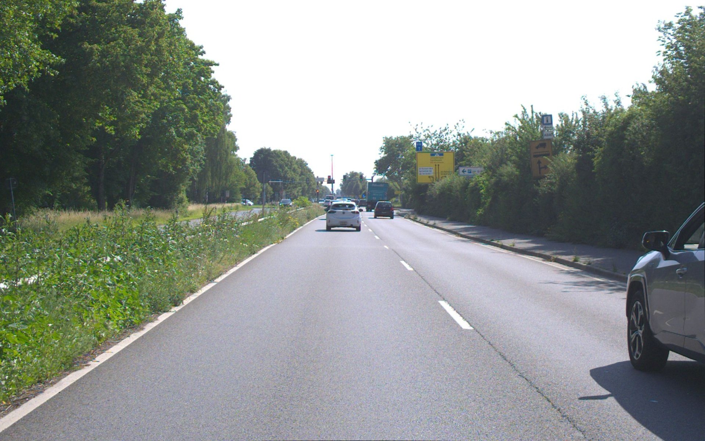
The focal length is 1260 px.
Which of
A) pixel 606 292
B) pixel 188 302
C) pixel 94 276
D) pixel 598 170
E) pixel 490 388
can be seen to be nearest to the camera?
pixel 490 388

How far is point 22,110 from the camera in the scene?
54563mm

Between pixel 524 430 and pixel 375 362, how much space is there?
11.3 feet

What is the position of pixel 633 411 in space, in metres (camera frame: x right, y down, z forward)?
(2.07, 1.42, 9.21)

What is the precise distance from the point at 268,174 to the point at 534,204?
11751mm

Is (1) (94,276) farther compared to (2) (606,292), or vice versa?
(2) (606,292)

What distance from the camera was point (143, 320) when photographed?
14457 mm

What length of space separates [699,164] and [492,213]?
40.8 metres

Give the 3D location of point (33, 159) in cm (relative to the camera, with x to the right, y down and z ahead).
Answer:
(-1498, -266, 5946)

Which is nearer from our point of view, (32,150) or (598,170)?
(598,170)

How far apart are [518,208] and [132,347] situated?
47772mm

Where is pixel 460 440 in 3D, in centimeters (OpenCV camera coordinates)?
(70, 140, 792)

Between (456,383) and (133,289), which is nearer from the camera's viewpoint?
(456,383)

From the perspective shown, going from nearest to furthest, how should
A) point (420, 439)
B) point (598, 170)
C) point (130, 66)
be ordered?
point (420, 439) < point (598, 170) < point (130, 66)

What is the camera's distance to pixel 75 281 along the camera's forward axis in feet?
41.4

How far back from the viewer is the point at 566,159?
46897 millimetres

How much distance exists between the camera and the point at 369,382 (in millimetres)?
10422

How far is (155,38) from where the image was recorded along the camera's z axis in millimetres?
57348

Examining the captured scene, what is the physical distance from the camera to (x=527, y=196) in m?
56.4

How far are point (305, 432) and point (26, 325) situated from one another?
2.78 metres

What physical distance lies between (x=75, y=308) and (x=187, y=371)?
1.71 m

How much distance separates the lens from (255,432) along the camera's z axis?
8.14 metres

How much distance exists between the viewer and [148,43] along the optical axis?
55.5 m
